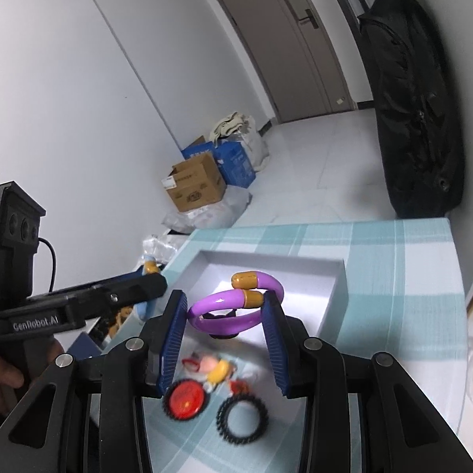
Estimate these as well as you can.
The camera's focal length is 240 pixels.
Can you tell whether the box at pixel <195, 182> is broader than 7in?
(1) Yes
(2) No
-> 1
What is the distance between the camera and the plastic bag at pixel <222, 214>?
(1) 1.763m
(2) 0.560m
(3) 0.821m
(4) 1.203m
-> 4
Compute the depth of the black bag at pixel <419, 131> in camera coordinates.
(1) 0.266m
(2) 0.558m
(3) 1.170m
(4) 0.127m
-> 1
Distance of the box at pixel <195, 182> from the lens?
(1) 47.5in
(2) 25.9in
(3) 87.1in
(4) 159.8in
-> 1
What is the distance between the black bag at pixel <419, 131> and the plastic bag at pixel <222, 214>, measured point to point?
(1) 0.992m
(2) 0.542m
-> 1
